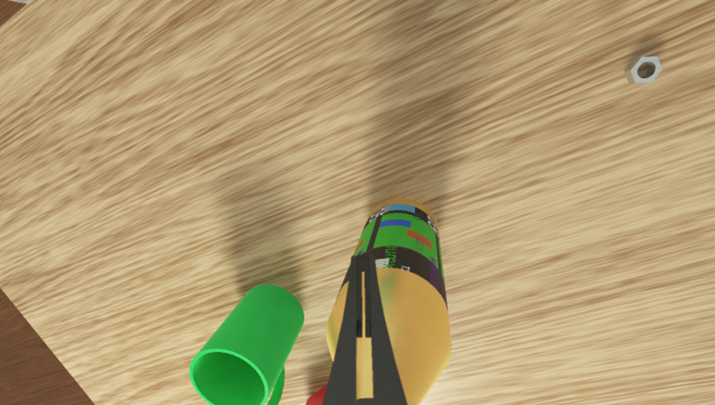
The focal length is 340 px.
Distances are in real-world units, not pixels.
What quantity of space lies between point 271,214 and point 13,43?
0.908 ft

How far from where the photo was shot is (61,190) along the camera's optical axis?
0.352 metres

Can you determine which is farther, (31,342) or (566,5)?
(31,342)

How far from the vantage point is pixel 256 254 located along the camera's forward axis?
33.7 centimetres

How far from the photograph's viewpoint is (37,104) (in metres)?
0.323

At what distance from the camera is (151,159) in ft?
1.055

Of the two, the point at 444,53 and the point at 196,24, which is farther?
the point at 196,24

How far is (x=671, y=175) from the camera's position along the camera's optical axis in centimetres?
25.0

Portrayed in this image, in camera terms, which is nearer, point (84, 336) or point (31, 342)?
point (84, 336)

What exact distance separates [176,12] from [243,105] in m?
0.086

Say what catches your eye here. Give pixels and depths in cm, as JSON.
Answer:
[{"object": "nut", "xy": [650, 72], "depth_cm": 22.7}, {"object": "bottle", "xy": [403, 298], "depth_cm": 16.2}, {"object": "mug", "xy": [255, 342], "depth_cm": 27.8}]

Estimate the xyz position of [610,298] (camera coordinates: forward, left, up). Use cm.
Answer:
(28.9, -21.4, -8.1)

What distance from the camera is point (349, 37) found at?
0.256 meters

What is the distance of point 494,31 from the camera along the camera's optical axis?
0.239 metres

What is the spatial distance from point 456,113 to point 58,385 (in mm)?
2803

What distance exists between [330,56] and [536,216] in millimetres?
207

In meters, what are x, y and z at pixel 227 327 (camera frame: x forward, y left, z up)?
(0.289, 0.110, -0.106)

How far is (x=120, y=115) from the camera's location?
31.2cm
